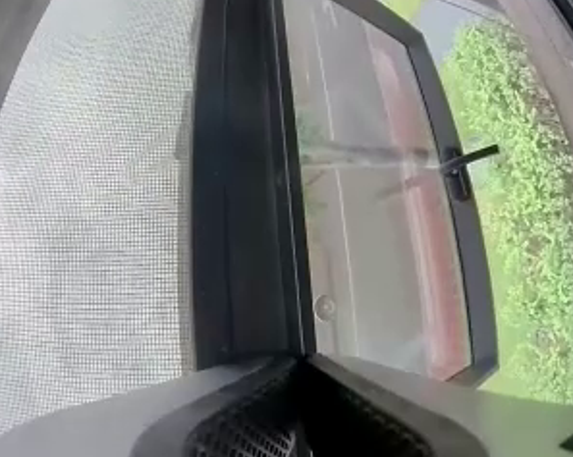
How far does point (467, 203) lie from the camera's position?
0.520 meters

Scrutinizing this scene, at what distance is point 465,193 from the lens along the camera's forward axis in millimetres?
520

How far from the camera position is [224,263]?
0.364 ft

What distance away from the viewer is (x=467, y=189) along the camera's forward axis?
1.702 ft

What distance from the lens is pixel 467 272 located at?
0.507 meters

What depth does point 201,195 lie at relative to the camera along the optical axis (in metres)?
0.113

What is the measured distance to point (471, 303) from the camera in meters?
0.496
